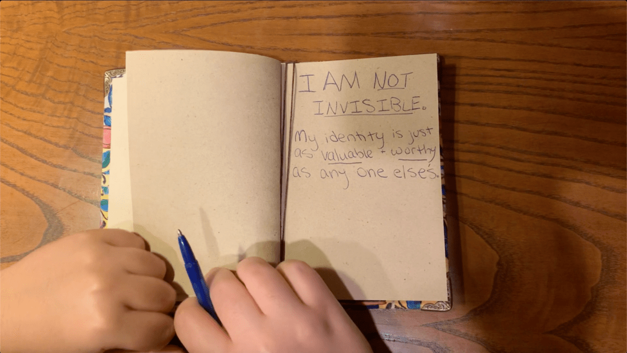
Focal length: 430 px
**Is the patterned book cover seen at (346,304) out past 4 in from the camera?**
yes

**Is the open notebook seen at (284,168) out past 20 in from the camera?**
no

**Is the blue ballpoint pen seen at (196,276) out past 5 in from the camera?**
yes

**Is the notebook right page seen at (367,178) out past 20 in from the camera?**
no

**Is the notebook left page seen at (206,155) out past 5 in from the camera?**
yes

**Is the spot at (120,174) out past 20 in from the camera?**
no

